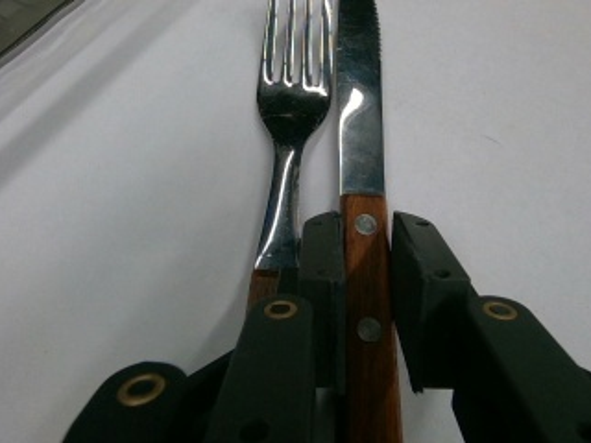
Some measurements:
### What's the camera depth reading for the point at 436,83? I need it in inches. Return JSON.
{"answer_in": 5.3}

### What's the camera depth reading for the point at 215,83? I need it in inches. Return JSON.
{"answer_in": 5.3}

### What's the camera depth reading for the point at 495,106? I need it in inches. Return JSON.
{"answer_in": 5.2}

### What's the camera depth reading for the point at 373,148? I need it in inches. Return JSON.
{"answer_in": 4.1}

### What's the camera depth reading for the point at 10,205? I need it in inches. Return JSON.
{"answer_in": 4.7}

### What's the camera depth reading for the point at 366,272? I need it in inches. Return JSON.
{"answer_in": 3.6}

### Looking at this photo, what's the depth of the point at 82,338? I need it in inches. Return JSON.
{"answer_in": 4.2}

